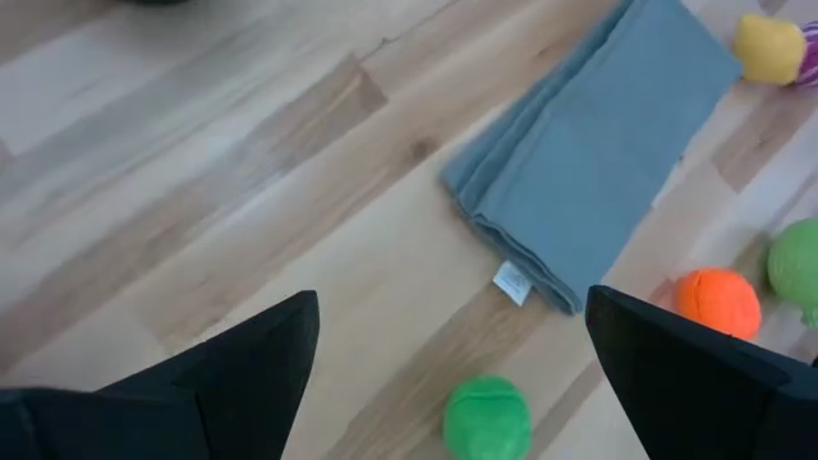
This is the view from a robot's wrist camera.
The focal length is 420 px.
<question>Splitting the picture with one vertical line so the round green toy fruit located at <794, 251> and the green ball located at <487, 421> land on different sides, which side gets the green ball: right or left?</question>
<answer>Left</answer>
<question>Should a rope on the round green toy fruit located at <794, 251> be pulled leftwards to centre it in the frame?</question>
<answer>Yes</answer>
